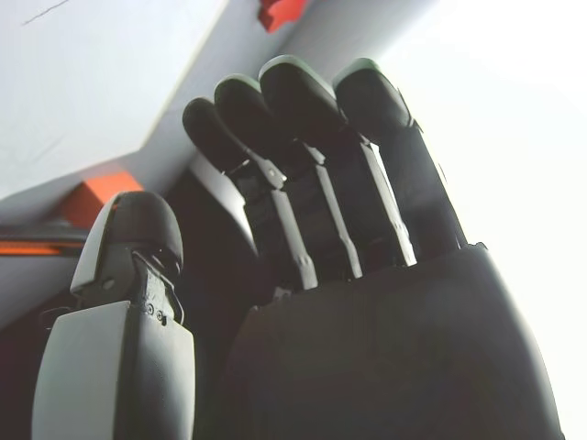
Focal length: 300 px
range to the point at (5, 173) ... 0.215 m
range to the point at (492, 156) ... 0.435 m
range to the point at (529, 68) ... 0.385 m
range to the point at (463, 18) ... 0.365 m
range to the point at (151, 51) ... 0.228 m
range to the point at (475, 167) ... 0.447 m
